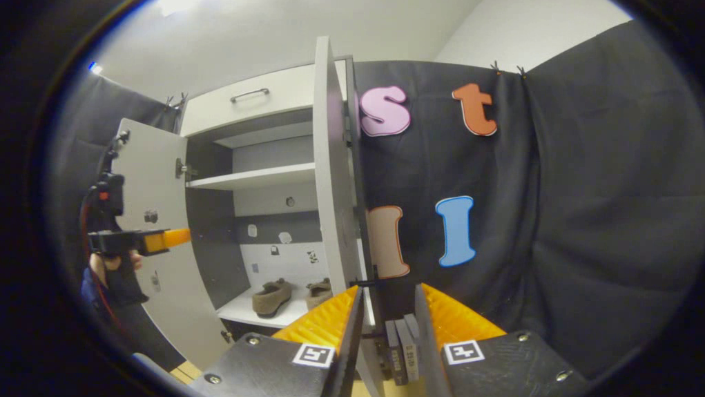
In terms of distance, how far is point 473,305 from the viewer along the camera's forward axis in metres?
0.782

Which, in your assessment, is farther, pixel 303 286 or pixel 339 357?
pixel 303 286

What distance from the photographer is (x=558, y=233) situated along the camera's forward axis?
583mm

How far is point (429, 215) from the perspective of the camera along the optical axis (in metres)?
0.767

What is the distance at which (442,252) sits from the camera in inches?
30.55

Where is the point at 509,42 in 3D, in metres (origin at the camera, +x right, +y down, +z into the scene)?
(1.060, -1.293, 0.908)

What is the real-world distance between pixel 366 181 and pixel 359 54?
223.3 centimetres

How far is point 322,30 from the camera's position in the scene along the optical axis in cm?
158.6

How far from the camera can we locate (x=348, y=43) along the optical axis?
6.111 ft

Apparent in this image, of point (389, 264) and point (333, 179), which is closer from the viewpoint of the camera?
point (333, 179)

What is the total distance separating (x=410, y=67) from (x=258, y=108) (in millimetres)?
706

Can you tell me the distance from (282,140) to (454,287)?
0.949 m

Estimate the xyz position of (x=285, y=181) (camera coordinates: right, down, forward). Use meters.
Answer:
(-0.211, -0.060, 0.676)

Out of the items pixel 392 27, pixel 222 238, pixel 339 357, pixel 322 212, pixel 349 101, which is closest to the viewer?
pixel 339 357

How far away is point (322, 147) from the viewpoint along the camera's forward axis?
0.217 metres

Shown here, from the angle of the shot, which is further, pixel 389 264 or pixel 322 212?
pixel 389 264

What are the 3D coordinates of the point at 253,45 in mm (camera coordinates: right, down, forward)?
(-1070, -1679, 1564)

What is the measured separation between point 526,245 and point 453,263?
0.357m

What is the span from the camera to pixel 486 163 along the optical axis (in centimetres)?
74.6

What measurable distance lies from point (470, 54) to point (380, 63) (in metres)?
1.369

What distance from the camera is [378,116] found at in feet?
2.538

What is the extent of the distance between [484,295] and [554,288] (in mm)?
334

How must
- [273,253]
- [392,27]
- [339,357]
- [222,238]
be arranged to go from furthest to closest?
1. [392,27]
2. [273,253]
3. [222,238]
4. [339,357]
